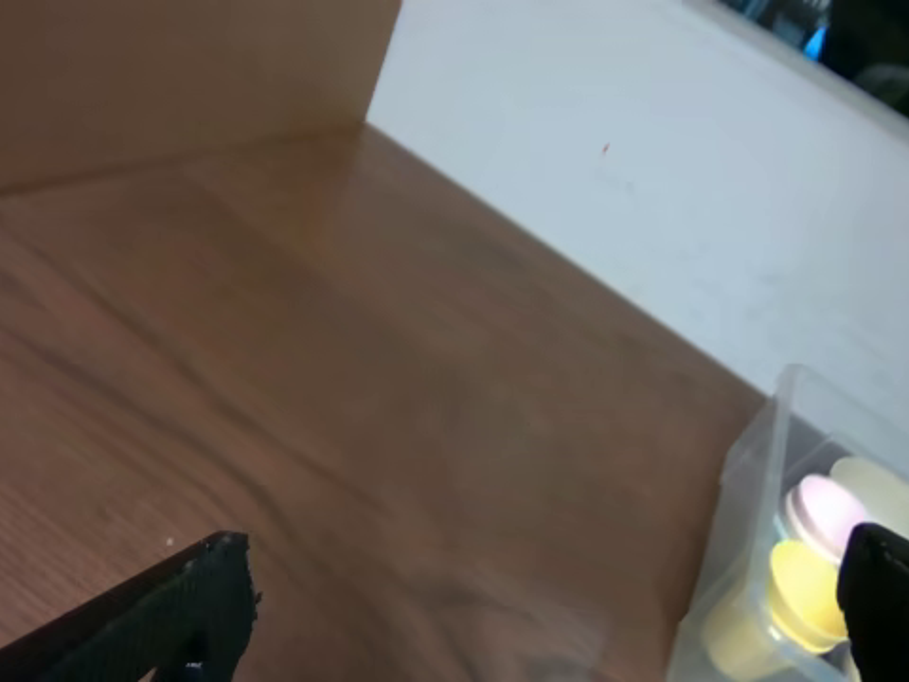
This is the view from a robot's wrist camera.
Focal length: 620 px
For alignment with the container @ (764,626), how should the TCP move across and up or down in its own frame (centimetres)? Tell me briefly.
About 14cm right and 25cm down.

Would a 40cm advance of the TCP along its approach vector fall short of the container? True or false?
False

